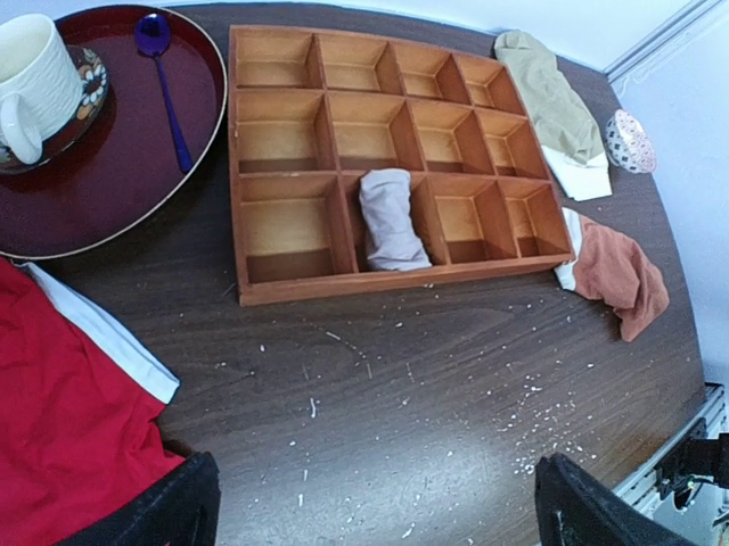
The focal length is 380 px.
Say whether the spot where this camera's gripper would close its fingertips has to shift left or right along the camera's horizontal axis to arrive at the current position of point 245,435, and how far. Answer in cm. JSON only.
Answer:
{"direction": "left", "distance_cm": 10.7}

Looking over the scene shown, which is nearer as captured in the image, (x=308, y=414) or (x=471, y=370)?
(x=308, y=414)

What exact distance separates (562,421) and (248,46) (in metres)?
0.55

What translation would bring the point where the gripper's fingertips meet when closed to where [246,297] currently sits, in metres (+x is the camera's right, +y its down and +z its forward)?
(-0.100, -0.042, 0.189)

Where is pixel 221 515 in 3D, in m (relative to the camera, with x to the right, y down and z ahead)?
(-0.125, 0.188, 0.255)

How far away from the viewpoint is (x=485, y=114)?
1.300 feet

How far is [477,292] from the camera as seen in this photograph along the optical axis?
0.38m

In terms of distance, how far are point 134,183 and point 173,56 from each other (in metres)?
0.17

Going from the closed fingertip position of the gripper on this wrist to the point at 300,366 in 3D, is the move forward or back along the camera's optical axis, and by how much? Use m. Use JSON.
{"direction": "forward", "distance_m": 0.220}

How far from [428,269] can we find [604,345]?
0.979 ft

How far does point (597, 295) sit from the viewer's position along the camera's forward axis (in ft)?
1.45

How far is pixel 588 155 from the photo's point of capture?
0.50 m

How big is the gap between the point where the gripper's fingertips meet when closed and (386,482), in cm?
24.7

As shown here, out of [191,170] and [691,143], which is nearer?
[191,170]

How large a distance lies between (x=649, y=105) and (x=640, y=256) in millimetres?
437

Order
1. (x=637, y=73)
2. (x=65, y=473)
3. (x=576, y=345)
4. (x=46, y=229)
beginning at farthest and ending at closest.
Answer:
1. (x=637, y=73)
2. (x=576, y=345)
3. (x=46, y=229)
4. (x=65, y=473)

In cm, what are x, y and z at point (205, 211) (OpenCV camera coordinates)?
(-15.1, -6.5, 31.5)

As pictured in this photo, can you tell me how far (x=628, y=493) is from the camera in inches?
15.82

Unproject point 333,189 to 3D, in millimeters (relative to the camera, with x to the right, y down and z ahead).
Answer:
(-37, -83, 326)

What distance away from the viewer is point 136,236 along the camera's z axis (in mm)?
290

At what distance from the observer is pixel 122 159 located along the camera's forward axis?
0.979ft

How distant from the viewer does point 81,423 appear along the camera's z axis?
0.737 ft

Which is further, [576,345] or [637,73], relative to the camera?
[637,73]

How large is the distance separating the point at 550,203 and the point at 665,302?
0.26 meters

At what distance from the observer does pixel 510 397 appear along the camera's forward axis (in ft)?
1.21

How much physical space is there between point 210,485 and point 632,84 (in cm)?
95.6

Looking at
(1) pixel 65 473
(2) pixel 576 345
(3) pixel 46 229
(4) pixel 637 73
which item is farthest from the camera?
(4) pixel 637 73
